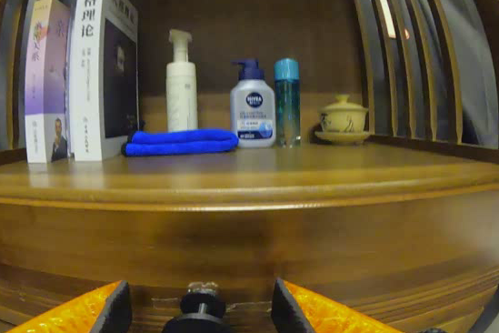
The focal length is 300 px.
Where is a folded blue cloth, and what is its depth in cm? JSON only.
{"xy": [181, 142], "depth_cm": 34.4}
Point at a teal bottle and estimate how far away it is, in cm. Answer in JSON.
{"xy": [287, 100], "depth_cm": 39.7}
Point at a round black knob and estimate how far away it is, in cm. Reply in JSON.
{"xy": [199, 327], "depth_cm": 12.2}
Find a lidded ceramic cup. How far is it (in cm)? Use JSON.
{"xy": [344, 118], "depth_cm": 38.9}
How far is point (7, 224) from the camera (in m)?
0.171
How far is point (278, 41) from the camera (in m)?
0.467
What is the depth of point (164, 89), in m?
0.491
